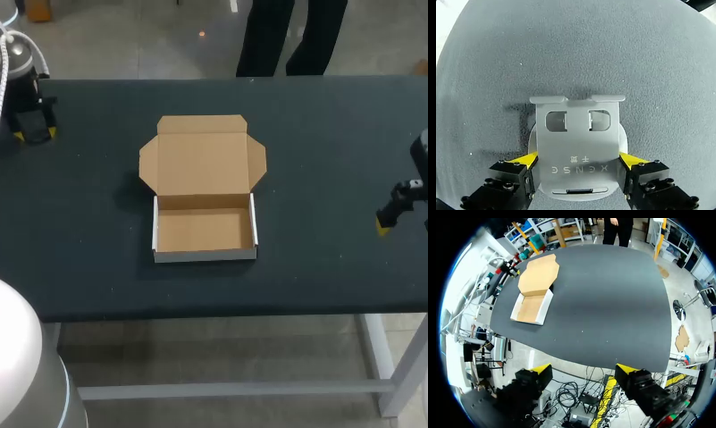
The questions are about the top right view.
Query: Tell me if pixel 500,53 is nearer to the camera than 10 in. Answer yes or no.
Result: yes
Query: How far does the camera sit from the grey metal phone stand located at 577,146?
Result: 3.7 in
Query: Any idea how far the grey metal phone stand located at 577,146 is from pixel 623,35?
Result: 4.2 in
